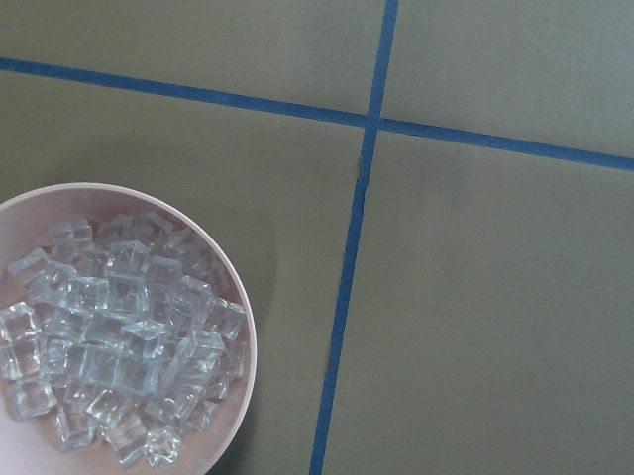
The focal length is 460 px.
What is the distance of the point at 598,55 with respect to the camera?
370 millimetres

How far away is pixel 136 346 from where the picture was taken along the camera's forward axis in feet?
1.01

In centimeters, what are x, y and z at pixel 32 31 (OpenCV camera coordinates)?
(-22.9, -16.4, 36.4)

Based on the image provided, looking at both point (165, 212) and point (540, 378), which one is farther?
point (540, 378)

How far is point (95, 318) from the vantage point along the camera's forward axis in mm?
308

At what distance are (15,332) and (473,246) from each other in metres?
0.35

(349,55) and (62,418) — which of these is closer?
(62,418)

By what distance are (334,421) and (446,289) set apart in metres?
0.14

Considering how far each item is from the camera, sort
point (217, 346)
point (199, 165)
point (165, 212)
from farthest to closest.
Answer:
point (199, 165)
point (217, 346)
point (165, 212)

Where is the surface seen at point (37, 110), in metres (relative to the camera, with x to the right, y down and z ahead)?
(-0.224, -0.100, 0.364)

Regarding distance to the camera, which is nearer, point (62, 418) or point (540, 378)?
point (62, 418)

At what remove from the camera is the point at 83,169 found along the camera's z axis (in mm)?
365

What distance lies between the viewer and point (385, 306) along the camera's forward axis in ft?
1.21

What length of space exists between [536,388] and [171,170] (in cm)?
34.2

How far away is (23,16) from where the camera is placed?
36.4 centimetres

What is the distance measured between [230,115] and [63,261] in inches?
6.46

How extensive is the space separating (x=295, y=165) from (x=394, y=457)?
0.25m

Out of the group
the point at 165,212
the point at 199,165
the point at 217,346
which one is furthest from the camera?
the point at 199,165

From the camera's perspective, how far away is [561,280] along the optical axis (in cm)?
37.1

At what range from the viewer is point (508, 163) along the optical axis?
369mm

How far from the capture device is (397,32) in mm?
367

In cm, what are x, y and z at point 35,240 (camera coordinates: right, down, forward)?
(-19.6, 0.3, 31.7)

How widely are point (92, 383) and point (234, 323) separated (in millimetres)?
108
